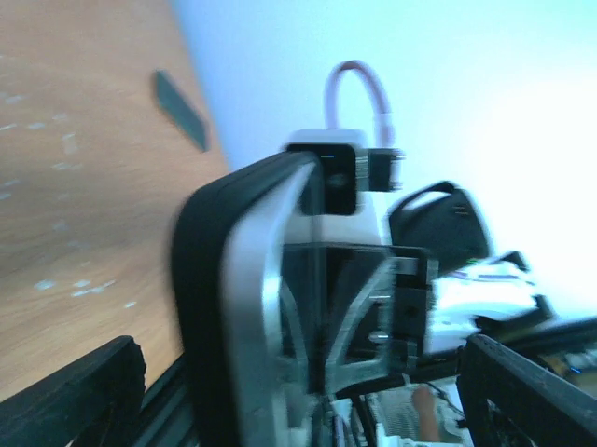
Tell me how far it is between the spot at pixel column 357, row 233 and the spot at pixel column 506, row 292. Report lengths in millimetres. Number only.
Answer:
284
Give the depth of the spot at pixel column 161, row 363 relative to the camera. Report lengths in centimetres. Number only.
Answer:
37.1
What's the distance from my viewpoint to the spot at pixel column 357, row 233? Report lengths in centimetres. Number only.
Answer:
20.9
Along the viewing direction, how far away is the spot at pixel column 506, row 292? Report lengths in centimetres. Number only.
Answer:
40.0
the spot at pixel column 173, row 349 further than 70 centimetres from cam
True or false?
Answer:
false
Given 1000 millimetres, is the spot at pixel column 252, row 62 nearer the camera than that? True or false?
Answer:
true
